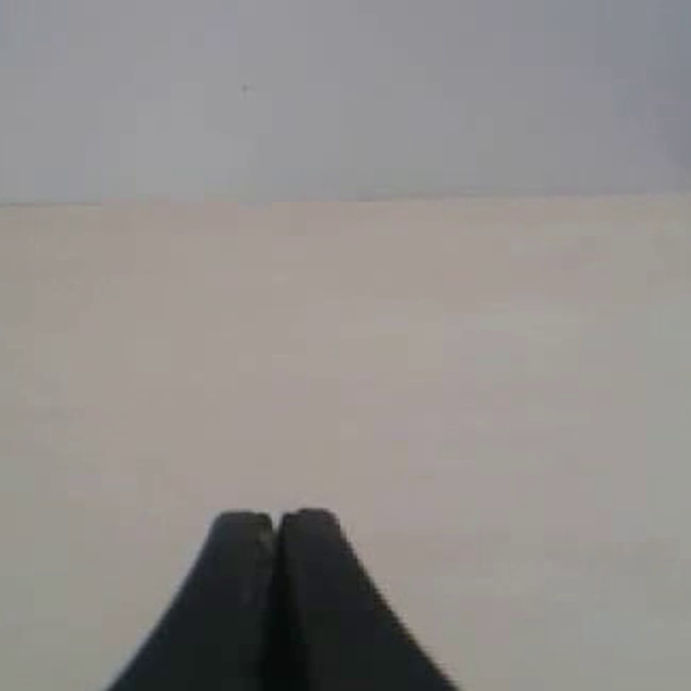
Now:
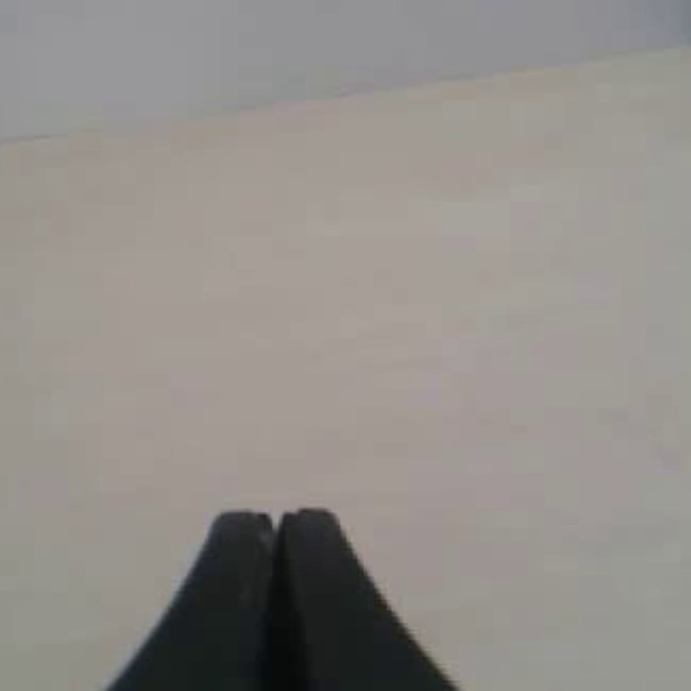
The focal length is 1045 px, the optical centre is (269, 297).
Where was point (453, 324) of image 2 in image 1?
[458, 440]
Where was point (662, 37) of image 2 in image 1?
[680, 181]
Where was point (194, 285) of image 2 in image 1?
[207, 370]
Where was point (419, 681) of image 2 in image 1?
on the gripper
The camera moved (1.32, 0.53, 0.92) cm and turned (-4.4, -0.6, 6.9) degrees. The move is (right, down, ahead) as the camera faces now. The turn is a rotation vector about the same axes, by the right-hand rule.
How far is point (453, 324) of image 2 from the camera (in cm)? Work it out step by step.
Same point in image 1: (458, 440)
Lens distortion: small
Without the rotation = (458, 440) rotated by (4.4, 0.6, -6.9) degrees = (479, 335)
Shift in x = 479 - 453 = 26 px
Pixels from centre = 479 - 269 = 210 px
Depth = (focal length * move right - pixels from centre * move ahead) / shift = (1045 * 1.32 - 210 * 0.92) / 26 = (1379.4 - 193.2) / 26 = 1186.2 / 26 = 45.6 cm
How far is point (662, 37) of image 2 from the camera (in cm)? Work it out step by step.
Same point in image 1: (680, 181)
Lens distortion: small
Without the rotation = (680, 181) rotated by (4.4, 0.6, -6.9) degrees = (676, 48)
Shift in x = 676 - 662 = 14 px
Pixels from centre = 676 - 269 = 407 px
Depth = (focal length * move right - pixels from centre * move ahead) / shift = (1045 * 1.32 - 407 * 0.92) / 14 = (1379.4 - 374.44) / 14 = 1004.96 / 14 = 71.8 cm
